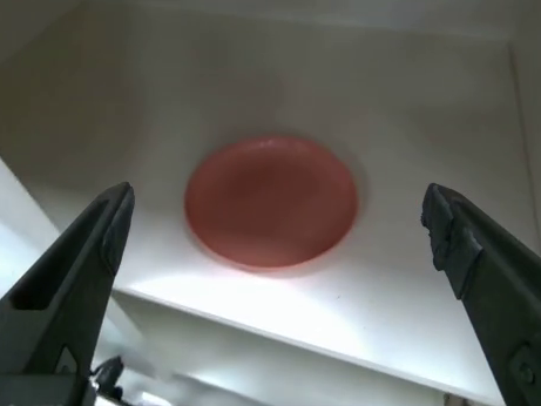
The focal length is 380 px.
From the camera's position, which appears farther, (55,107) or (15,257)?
(55,107)

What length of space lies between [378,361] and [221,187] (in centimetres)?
20.3

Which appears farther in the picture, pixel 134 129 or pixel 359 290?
pixel 134 129

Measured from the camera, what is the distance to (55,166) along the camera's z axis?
1.400ft

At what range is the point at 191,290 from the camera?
32.6 cm

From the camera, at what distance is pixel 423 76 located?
1.504 ft

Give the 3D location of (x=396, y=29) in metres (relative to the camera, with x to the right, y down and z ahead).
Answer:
(0.167, -0.231, 0.518)

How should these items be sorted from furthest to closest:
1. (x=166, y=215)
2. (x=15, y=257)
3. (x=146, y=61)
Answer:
1. (x=146, y=61)
2. (x=166, y=215)
3. (x=15, y=257)

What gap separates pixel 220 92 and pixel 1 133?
27.7 centimetres

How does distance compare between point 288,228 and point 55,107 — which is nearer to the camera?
point 288,228

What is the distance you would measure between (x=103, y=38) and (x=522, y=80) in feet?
1.812

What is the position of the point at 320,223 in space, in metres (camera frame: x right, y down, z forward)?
(0.044, 0.019, 0.342)

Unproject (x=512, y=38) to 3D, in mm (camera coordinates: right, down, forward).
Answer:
(307, -210, 499)

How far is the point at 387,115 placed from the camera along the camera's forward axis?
1.404 ft

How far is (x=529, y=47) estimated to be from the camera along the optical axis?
441 millimetres

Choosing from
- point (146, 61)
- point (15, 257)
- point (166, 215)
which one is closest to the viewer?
point (15, 257)

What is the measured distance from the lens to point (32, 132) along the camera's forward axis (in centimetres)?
46.0

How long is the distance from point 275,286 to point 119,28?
1.564ft

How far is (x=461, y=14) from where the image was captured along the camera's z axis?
506mm

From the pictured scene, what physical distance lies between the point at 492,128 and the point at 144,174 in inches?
14.26

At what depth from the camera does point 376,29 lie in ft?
1.709

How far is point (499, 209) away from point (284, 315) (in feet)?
0.700

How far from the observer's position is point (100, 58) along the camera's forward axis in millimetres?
533
